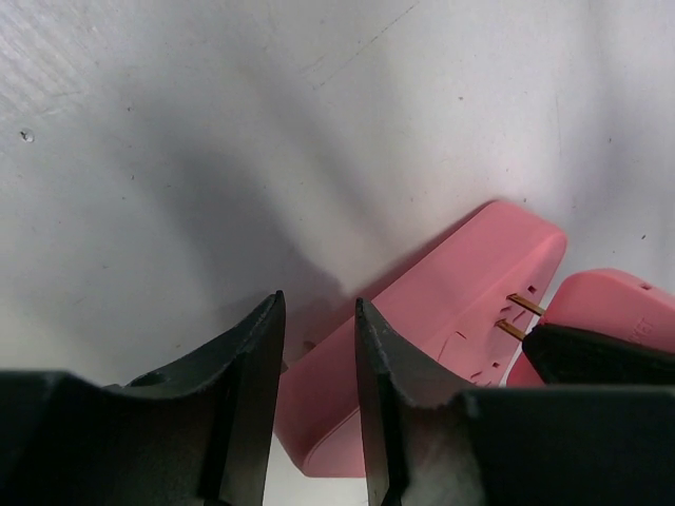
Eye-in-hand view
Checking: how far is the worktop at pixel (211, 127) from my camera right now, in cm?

About 12.0 cm.

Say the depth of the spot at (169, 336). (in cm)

It's 15.2 cm away.

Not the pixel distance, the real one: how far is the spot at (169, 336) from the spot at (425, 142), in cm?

Straight line: 11.8 cm.

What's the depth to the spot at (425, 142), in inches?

Its depth is about 5.9 in.

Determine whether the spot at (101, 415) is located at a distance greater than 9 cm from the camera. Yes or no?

No.

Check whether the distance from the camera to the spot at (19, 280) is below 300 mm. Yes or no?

Yes.

